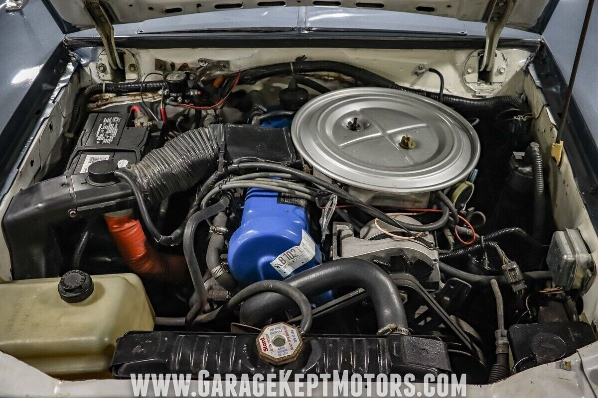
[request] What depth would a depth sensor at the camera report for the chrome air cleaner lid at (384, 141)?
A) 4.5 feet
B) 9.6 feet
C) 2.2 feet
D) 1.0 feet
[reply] A)
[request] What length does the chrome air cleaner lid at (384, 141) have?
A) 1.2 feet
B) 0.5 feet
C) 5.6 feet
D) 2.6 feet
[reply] A)
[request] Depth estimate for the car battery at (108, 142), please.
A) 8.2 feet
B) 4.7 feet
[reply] B)
